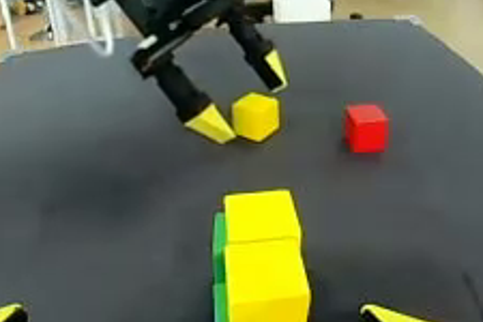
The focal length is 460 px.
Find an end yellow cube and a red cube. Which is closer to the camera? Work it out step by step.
End yellow cube: pixel (254, 213), depth ≈ 19.4 cm
Red cube: pixel (363, 121), depth ≈ 36.8 cm
Compare the depths: 19.4 < 36.8
Closer to the camera: end yellow cube
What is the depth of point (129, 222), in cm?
33.1
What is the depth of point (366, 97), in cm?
46.1
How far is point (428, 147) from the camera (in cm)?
37.5
